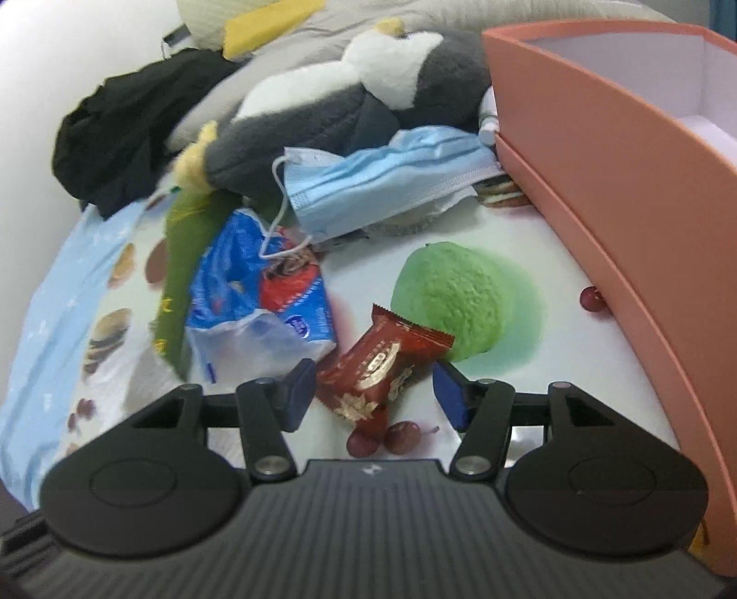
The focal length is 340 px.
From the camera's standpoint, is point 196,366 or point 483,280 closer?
point 483,280

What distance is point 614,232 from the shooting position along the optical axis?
0.14 meters

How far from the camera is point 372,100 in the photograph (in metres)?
0.27

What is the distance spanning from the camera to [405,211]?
0.23m

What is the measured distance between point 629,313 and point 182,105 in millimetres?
759

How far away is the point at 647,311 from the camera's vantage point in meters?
0.13

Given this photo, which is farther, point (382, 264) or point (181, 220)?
point (181, 220)

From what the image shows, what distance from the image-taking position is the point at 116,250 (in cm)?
42.6

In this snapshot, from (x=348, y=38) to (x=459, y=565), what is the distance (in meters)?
0.59

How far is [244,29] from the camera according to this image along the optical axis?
4.036ft

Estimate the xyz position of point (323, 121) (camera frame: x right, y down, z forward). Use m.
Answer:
(-0.041, -0.131, 0.253)

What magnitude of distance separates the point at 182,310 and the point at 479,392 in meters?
0.24

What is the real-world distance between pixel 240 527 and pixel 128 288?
1.385ft

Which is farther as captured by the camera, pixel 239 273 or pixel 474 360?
pixel 239 273

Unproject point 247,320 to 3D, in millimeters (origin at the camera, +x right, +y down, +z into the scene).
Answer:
(-73, 21, 187)

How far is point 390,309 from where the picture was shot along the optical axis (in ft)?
0.71

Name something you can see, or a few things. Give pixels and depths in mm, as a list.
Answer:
- fruit-print bed sheet (529,368): 165 mm
- red snack wrapper (379,368): 148 mm

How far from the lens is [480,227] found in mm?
237
